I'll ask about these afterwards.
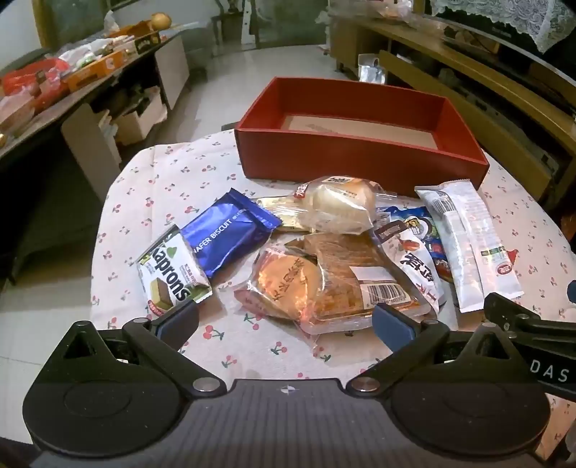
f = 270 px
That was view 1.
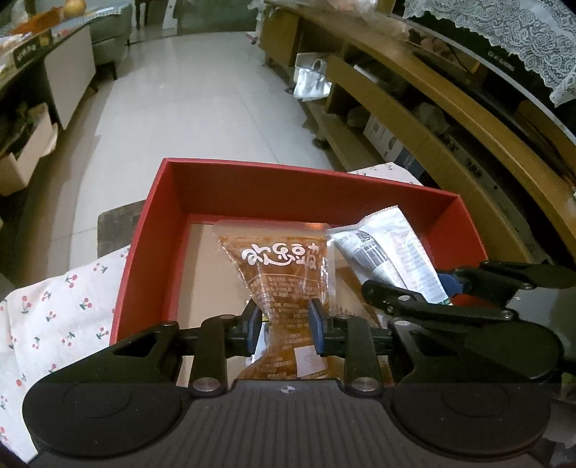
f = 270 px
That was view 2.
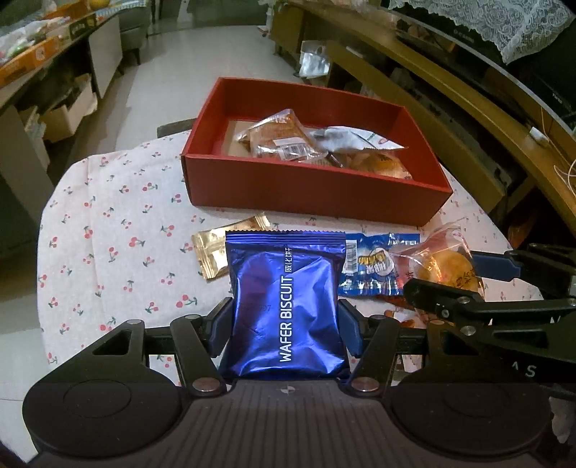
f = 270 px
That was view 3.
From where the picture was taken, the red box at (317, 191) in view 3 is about 26.1 cm away.
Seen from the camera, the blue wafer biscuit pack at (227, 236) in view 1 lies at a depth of 24.8 cm.
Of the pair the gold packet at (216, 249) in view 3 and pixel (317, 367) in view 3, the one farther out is the gold packet at (216, 249) in view 3.
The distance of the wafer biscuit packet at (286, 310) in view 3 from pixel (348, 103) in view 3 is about 33.5 cm.
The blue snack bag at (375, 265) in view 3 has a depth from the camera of 24.8 cm.
